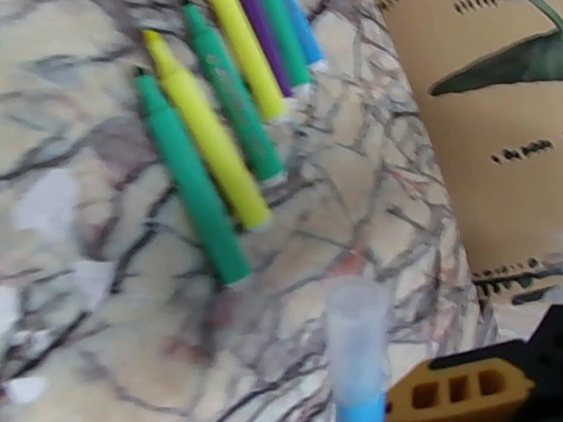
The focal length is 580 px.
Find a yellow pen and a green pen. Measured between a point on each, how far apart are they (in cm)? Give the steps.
Yellow pen: pixel (213, 141), depth ≈ 29.9 cm
Green pen: pixel (198, 193), depth ≈ 28.2 cm
Offset across the image ≈ 2.8 cm
Depth offset = 29.9 − 28.2 = 1.7 cm
Total distance = √(offset across the image² + depth offset²) = √(2.8² + 1.7²) = 3.3 cm
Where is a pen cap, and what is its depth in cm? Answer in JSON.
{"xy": [358, 303], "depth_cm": 13.0}
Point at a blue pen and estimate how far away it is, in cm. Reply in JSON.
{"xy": [305, 34], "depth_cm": 40.8}
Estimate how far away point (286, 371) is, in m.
0.320
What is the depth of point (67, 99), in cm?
24.7
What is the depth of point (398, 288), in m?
0.466
